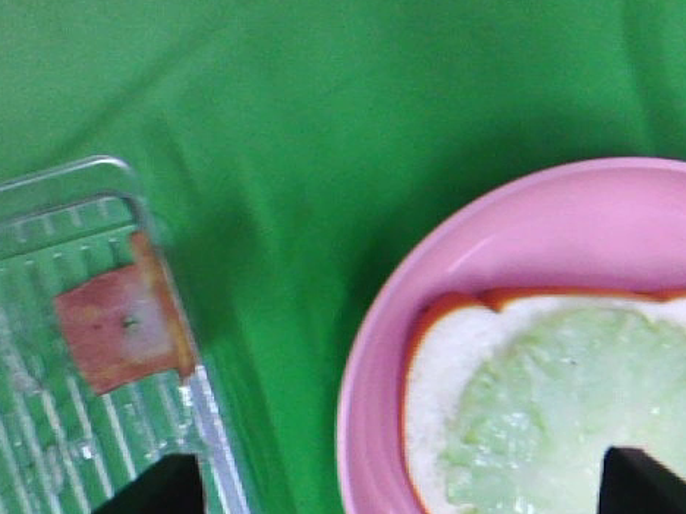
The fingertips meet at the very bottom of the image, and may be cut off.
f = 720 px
In the tool frame, what's the up-or-down component of the offset to the pink plate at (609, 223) from the tool axis (centimetres)?

up 0.7 centimeters

Robot, is the white bread slice under 7 centimeters from your finger tips? Answer yes or no.

no

Does the pink plate lie on the left-hand or right-hand side of the gripper?

right

How far does the arm still need to advance before the fingertips are even with the pink plate (centimetres)?

approximately 16.2 centimeters

